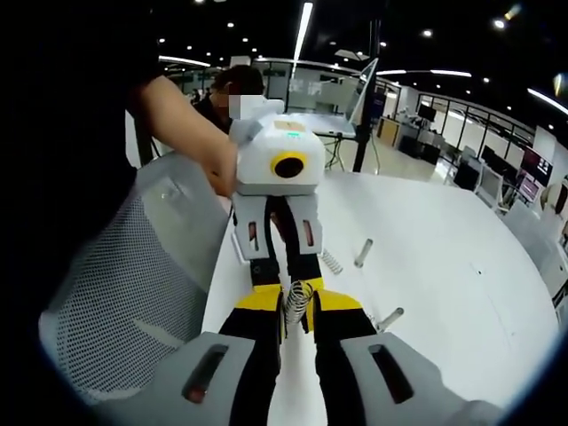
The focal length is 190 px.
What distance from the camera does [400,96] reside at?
177.48 inches

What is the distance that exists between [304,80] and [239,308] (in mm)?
6024

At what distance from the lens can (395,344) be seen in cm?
4.7

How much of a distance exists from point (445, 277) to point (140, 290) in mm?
508

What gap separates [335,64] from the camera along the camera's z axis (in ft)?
14.070

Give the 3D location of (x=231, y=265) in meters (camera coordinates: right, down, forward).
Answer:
(-0.096, 0.089, 0.280)

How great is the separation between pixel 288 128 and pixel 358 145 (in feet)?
2.130

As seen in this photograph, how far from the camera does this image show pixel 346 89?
468.2cm

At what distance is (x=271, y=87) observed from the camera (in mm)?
4793

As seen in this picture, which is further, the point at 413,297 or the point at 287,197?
the point at 413,297

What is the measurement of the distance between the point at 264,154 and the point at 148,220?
0.184 m

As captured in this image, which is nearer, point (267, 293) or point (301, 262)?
point (267, 293)

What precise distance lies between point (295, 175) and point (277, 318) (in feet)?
0.341

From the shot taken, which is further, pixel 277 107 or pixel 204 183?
pixel 204 183

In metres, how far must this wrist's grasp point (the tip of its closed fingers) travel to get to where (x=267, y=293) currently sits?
0.032

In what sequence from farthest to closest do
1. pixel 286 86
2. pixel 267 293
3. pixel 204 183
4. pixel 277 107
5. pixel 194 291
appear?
1. pixel 286 86
2. pixel 204 183
3. pixel 194 291
4. pixel 277 107
5. pixel 267 293

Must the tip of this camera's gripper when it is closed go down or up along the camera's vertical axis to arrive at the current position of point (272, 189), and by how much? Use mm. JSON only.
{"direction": "up", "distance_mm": 79}

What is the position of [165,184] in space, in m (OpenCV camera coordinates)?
(-0.187, -0.038, 0.232)

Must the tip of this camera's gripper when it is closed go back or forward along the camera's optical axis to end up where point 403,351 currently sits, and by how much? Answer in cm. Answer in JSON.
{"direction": "back", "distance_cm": 8.3}

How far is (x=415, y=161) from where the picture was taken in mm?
3961

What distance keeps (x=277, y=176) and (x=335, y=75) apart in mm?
6044

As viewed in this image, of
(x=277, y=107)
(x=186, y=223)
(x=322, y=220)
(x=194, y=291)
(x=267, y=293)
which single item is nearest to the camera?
(x=267, y=293)

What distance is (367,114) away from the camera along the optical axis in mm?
604

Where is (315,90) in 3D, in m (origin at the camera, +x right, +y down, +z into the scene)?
(0.707, -3.552, 4.808)

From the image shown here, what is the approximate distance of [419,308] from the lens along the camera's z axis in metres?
0.224

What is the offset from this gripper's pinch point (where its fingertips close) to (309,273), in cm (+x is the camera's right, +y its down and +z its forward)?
(1.1, -0.8, 2.5)

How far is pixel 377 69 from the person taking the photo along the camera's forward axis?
1.239 ft
